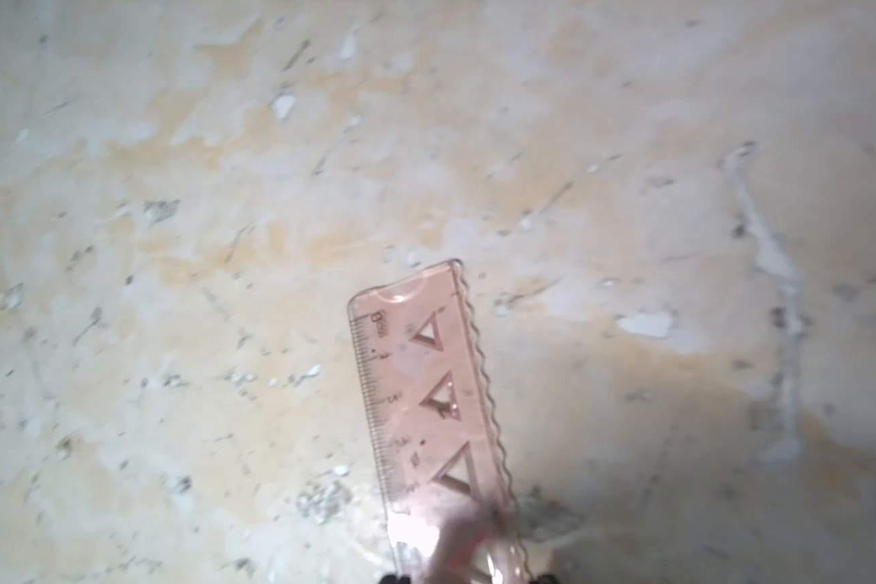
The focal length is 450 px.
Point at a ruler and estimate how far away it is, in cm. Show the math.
Location: (438, 451)
Opposite edges: (387, 528), (513, 504)
Span in pixels = √((513 − 387)² + (528 − 504)²) = 128 px
True span ≈ 3.1 cm
Depth = focal length × true span ÷ span in pixels = 450 × 3.1 ÷ 128 = 10.9 cm
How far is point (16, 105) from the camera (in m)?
0.169
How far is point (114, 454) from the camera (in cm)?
14.5
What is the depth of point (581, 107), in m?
0.099
